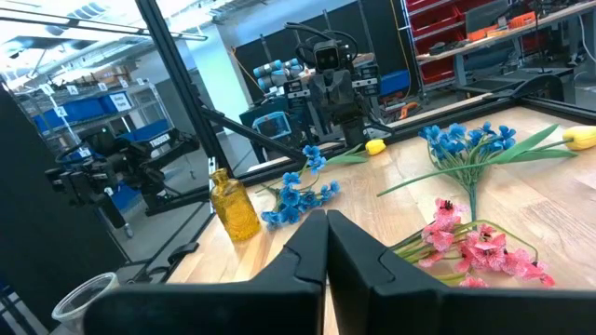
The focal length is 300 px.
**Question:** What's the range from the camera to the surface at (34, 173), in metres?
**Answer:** 1.044 metres.

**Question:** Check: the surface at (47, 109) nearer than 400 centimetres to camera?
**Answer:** Yes.

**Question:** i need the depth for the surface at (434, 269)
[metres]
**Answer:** 0.321 metres.

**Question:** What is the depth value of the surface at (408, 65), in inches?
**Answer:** 155.6 inches.

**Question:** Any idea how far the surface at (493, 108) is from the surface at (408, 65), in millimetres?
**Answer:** 3648 millimetres.

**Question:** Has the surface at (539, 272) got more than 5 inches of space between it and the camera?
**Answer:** Yes.

